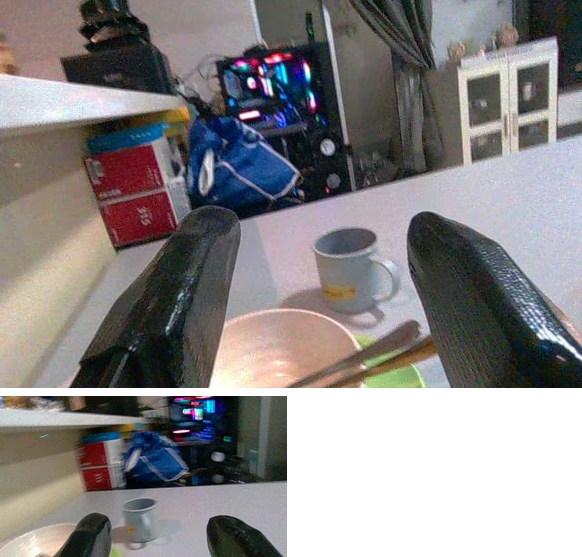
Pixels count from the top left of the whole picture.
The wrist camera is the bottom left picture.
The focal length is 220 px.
Does the width of the mug at (140, 519) exceed 100 millimeters? No
